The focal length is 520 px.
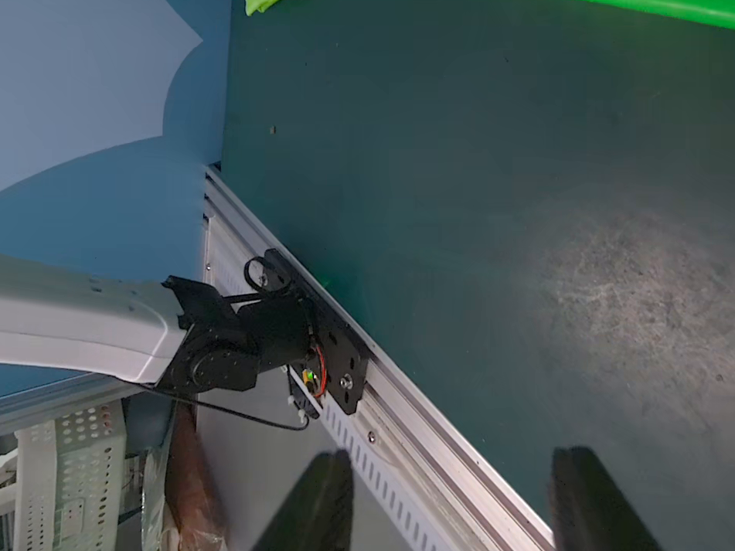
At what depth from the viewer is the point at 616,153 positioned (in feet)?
0.832

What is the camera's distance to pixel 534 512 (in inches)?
13.35

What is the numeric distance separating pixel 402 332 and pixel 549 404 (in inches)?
5.57

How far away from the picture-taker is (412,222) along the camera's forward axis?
39.6cm

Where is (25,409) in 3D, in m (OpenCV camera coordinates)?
(-0.452, 0.162, 0.793)

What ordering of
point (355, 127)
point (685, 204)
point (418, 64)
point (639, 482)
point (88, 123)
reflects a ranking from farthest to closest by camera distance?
point (88, 123) > point (355, 127) > point (418, 64) > point (639, 482) > point (685, 204)

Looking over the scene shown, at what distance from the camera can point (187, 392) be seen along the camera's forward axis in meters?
0.470

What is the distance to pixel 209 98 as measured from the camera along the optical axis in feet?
2.298

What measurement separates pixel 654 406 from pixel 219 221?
60.4 centimetres

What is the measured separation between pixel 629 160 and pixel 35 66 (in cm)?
63.1

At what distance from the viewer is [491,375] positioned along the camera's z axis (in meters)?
0.353

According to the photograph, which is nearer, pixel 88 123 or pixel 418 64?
pixel 418 64

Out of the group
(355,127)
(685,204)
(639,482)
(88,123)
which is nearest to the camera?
(685,204)

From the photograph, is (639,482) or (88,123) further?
(88,123)

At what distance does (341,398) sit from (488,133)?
0.284 metres

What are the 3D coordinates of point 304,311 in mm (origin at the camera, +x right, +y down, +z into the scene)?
(-58, 30, 536)

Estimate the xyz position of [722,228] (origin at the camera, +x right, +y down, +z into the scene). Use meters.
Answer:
(0.163, -0.020, 0.219)

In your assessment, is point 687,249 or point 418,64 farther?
point 418,64

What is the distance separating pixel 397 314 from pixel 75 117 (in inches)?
18.58

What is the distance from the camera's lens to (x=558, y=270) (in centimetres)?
29.5

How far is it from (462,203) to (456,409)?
0.140 metres

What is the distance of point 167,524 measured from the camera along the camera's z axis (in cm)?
90.9

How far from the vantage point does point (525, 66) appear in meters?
0.290
